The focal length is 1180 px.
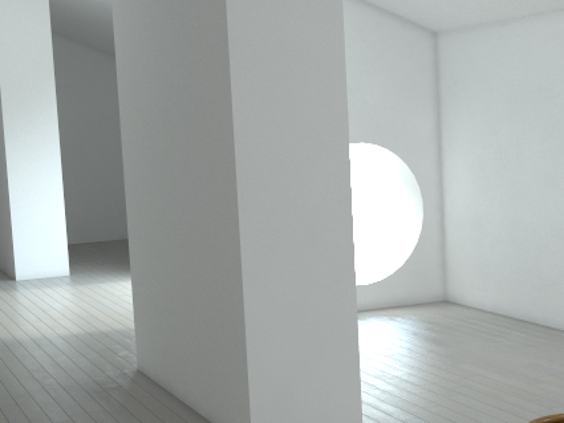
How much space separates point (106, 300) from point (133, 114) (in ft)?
15.4

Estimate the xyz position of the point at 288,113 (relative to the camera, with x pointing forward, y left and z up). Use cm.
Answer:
(671, -4, 56)

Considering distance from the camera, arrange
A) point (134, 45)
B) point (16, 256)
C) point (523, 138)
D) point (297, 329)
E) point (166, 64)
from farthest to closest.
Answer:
point (16, 256)
point (523, 138)
point (134, 45)
point (166, 64)
point (297, 329)

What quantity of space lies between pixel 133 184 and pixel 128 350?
181 cm

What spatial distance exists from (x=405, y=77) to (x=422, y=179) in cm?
100

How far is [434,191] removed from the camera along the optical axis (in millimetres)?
11615

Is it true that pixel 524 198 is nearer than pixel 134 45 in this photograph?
No

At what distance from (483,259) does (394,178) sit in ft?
49.8

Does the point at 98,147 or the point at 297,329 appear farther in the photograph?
the point at 98,147

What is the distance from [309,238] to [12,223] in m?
8.96

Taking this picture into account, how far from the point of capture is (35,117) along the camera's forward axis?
15.0 meters

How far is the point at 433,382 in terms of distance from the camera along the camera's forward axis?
27.1 ft

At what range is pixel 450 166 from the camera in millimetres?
11456

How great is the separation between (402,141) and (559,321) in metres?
2.48

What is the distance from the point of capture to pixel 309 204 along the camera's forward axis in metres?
6.79

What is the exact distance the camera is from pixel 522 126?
33.7ft

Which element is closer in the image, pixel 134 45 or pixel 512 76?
pixel 134 45

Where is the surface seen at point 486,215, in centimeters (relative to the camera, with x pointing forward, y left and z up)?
(1091, -187, -4)

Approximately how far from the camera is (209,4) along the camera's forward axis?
6.81 metres

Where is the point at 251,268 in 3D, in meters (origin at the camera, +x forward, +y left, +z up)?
(6.68, 0.17, -0.32)

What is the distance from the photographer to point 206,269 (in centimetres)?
729

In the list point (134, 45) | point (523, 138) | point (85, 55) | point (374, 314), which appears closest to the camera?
point (134, 45)

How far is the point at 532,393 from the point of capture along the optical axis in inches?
308
